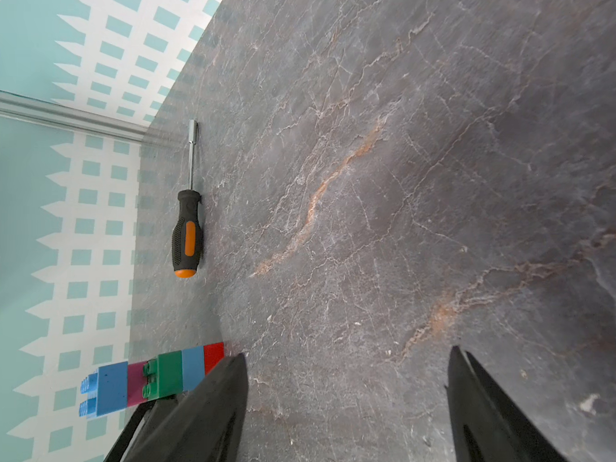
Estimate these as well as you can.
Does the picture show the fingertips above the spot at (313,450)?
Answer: Yes.
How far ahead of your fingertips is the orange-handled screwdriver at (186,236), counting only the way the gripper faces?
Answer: Around 23.5 cm to go.
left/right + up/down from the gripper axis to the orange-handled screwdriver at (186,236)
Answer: The gripper should go 18.2 cm to the left and 9.6 cm down.
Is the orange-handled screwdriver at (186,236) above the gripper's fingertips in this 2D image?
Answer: Yes.
